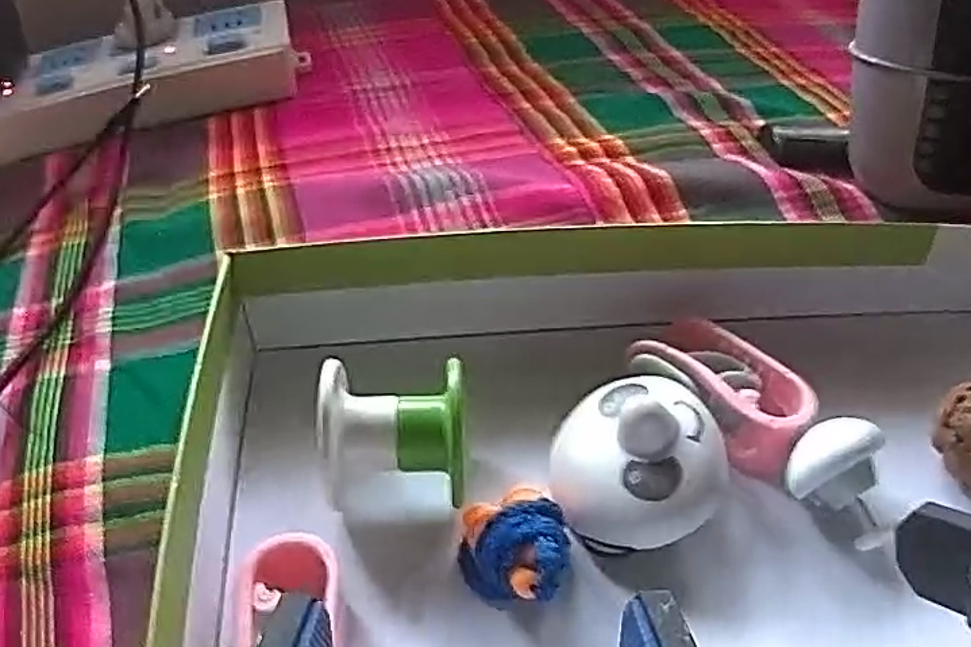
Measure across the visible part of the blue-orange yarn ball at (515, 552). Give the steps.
Physical size ≈ 2.2 cm
Edges: (496, 502), (534, 600)
Size in pixels = √((534 - 496)² + (600 - 502)²) = 105 px
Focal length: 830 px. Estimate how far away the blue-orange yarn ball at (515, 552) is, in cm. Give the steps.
Distance from the camera = focal length · physical size / size in pixels = 830 · 2.2 / 105 = 17.4 cm
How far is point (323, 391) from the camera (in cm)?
17.4
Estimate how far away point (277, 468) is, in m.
0.203
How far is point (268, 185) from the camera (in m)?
0.292
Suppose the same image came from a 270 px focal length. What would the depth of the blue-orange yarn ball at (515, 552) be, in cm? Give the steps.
Distance from the camera = focal length · physical size / size in pixels = 270 · 2.2 / 105 = 5.7 cm
